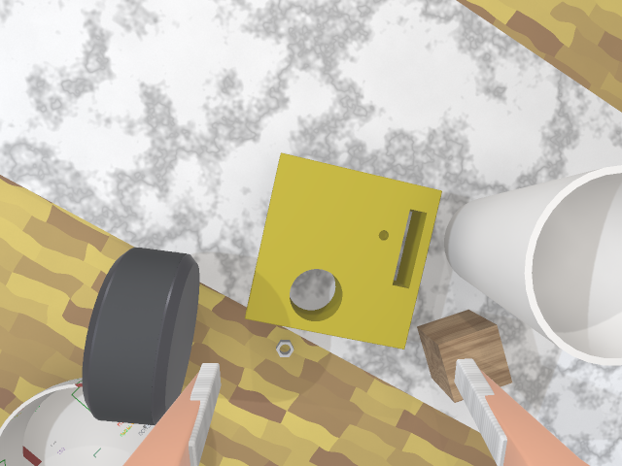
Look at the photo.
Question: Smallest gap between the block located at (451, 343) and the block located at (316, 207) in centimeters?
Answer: 1.4 centimetres

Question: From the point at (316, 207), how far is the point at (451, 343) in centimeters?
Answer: 10.8 centimetres

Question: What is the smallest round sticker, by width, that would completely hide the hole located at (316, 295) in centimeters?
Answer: 3.0 centimetres

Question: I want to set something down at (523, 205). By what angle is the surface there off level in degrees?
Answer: 84°

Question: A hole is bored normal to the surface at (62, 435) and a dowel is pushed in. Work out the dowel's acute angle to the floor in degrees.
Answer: 90°

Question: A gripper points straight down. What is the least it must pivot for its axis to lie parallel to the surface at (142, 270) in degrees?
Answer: 32°

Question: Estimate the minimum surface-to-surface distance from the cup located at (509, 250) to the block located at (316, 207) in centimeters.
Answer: 1.5 centimetres

